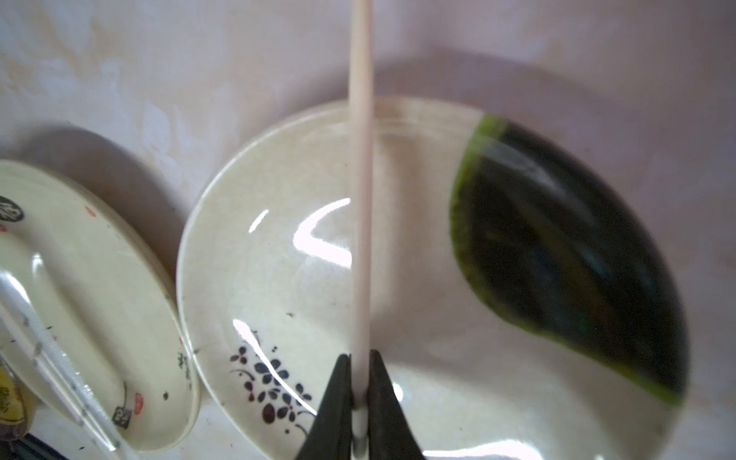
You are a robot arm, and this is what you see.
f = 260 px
Measured against the claw, the cream flower-printed plate at column 278, row 278 lies left.
The gripper's vertical error to the cream flower-printed plate at column 278, row 278, expressed in its own frame, is 23 millimetres up.
The approach depth from the fingertips to the cream flower-printed plate at column 278, row 278 is about 19 millimetres.
